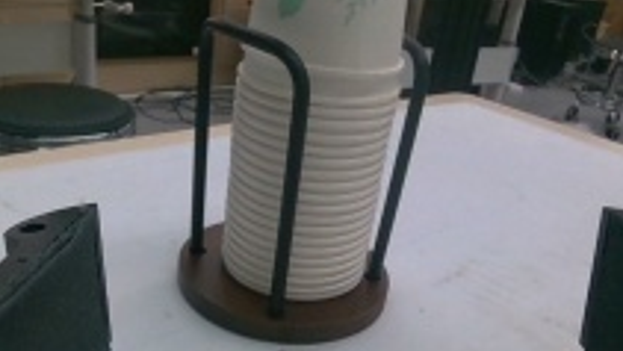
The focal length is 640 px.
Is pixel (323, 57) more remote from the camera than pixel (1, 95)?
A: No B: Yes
A
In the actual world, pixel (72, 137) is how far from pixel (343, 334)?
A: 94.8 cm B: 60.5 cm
A
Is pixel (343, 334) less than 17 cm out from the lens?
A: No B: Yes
A
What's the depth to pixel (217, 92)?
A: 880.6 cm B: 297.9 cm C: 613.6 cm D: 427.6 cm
B
